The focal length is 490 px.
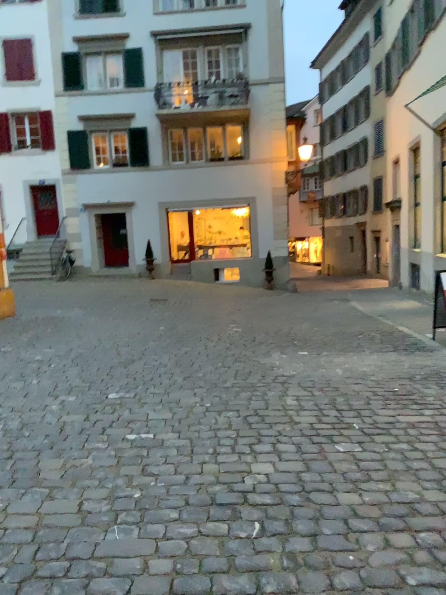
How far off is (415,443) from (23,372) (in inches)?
142

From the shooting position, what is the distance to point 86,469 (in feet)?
9.30

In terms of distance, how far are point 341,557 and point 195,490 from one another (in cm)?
85

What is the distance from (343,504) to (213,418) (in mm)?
1416

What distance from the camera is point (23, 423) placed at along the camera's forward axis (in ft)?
11.7

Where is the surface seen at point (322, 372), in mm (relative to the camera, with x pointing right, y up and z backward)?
(1016, -815, -4953)

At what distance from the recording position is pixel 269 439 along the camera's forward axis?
3.29 m

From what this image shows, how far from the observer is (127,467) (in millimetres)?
2867

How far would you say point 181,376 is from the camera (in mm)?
4824

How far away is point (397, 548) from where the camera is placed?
2115mm

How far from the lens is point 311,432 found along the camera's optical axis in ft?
11.2

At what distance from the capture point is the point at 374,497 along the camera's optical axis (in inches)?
99.6

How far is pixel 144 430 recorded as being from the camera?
11.3ft

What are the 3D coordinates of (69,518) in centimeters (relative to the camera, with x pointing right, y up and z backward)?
(-72, -108, -233)

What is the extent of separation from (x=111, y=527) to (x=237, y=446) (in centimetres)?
110

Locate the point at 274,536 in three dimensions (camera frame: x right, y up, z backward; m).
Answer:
(0.23, -1.09, -2.19)
